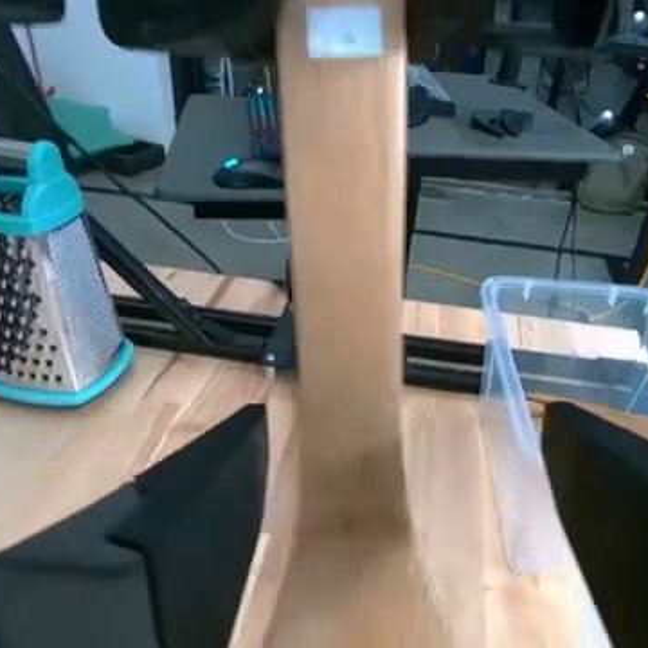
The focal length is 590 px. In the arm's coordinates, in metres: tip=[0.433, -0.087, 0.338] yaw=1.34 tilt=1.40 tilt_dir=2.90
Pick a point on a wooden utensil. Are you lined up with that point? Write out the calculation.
Wooden utensil: at (355, 602)
Going straight down, the gripper lands at: (413, 447)
Gap right in the image ≈ -0.008 m
Gap up in the image ≈ -0.013 m
Image right, in the arm's axes = (cos(yaw), sin(yaw)) = (cos(1.34), sin(1.34)) = (0.229, 0.973)
Image up, in the arm's axes = (-sin(yaw), cos(yaw)) = (-0.973, 0.229)
Move = gap right * image right + gap up * image up = -0.008 * (0.229, 0.973) + (-0.013) * (-0.973, 0.229) = (0.011, -0.011) m
Target = tip + move = (0.433, -0.087) + (0.011, -0.011) = (0.444, -0.098) m
Length of the move = sqrt(0.011^2 + (-0.011)^2) = 0.016 m
Lined up (within 0.02 m)? 0.016 < 0.02, so yes
